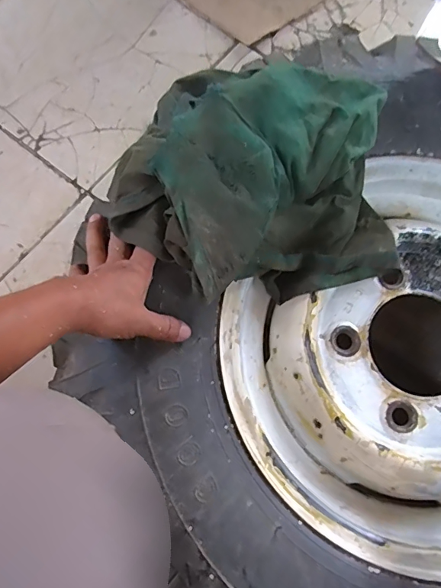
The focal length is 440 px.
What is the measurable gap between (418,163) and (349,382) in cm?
27.7

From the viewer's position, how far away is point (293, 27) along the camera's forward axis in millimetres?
820

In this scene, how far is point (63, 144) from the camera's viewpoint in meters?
0.73

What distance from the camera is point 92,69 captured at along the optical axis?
76.8 centimetres

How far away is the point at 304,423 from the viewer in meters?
0.47

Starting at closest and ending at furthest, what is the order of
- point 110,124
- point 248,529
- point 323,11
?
1. point 248,529
2. point 110,124
3. point 323,11

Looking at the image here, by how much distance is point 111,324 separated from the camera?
373 mm

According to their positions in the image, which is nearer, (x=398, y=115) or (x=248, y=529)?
(x=248, y=529)

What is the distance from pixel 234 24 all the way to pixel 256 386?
0.67 meters

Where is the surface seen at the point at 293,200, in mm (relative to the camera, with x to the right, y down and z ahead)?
(76, -97, 463)

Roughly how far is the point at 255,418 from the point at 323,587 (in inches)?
5.98

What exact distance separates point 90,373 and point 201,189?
0.672 feet

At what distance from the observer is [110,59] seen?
77.8 centimetres

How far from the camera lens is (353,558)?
1.326 ft

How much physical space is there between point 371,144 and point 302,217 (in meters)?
0.10

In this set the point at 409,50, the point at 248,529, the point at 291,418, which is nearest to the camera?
the point at 248,529

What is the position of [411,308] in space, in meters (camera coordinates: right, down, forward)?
(0.285, 0.022, 0.660)

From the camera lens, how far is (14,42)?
781 millimetres

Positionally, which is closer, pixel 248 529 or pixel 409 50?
pixel 248 529

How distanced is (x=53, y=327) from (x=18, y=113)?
0.57 metres

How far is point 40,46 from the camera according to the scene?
0.78 meters

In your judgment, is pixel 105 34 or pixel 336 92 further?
pixel 105 34

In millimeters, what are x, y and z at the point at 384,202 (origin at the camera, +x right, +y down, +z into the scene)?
(208, -116, 564)
